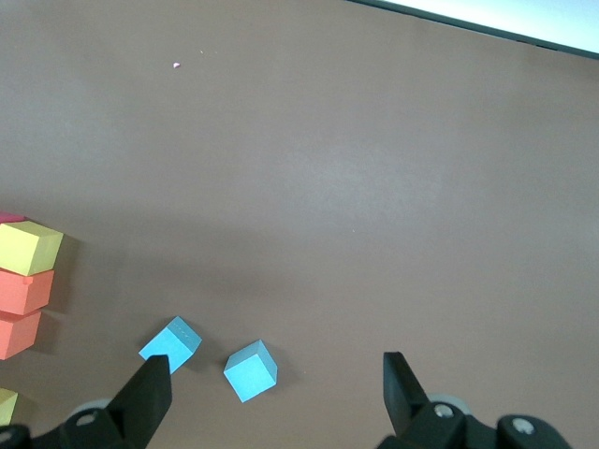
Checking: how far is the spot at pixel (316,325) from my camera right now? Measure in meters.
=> 0.616
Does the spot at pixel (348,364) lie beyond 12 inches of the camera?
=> yep
